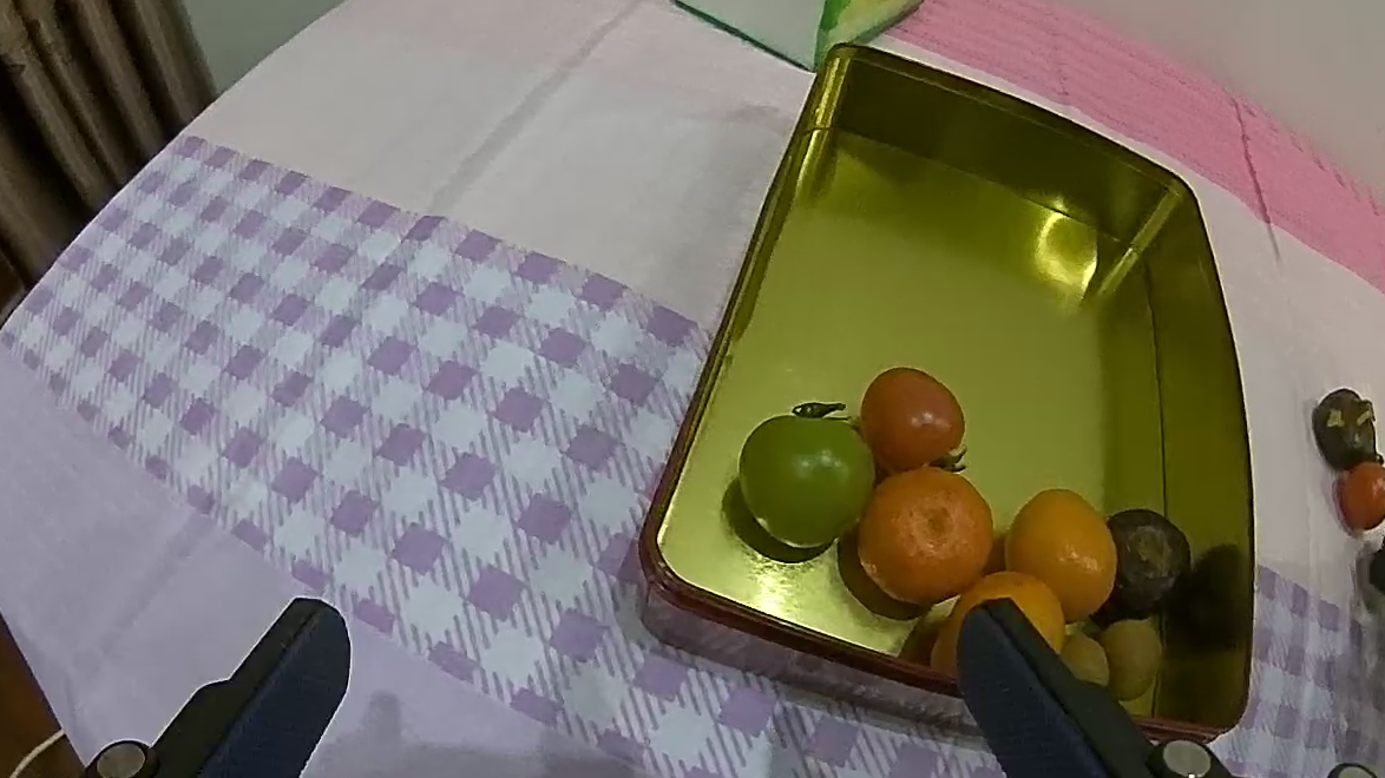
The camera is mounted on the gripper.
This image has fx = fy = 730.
> Scanning the photo bottom row first and moving up, which gets encountered earlier, the red tomato near 908,415 or the orange near 1059,538?
the orange
> If the photo is revealed on screen with an upward wipe, which of the red tomato near 908,415 or the orange near 1059,538 shows up first?
the orange
> Which image half, right or left, should the arm drop a lid in so it shares a side with the part of the gold tin near 949,229?
right
